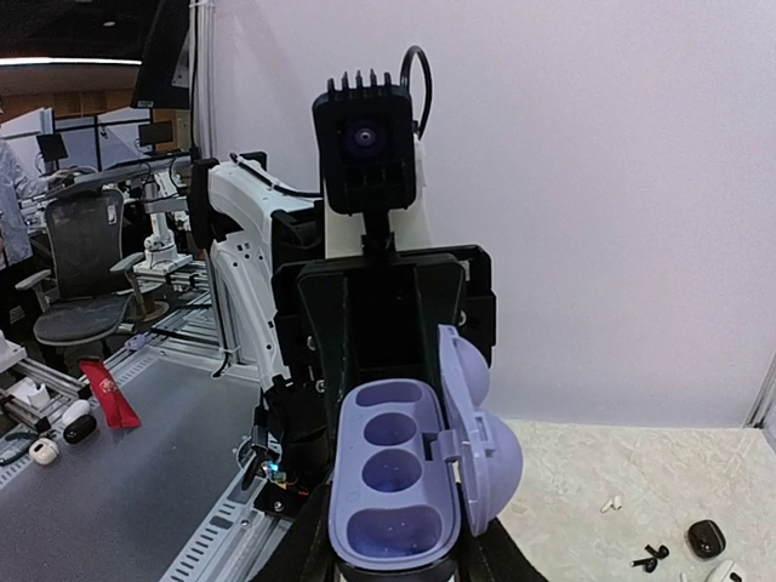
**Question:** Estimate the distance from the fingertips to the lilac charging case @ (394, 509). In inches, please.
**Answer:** Distance is 0.8 inches.

